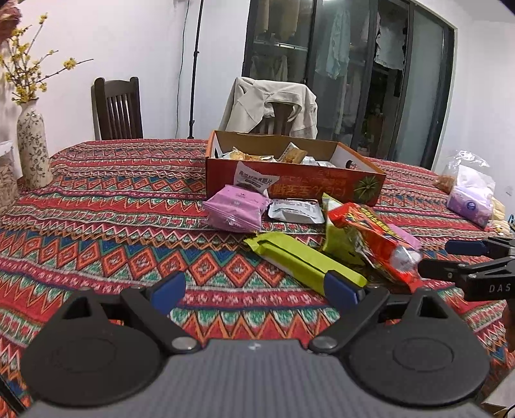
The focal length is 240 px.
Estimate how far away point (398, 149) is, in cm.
227.0
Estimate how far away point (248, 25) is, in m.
1.534
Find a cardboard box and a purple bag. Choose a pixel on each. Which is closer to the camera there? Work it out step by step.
Cardboard box: at (360, 185), depth ≈ 40.5 cm
Purple bag: at (237, 209), depth ≈ 28.8 cm
Comparison: 28.8 < 40.5
Closer: purple bag
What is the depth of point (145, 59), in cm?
102.7
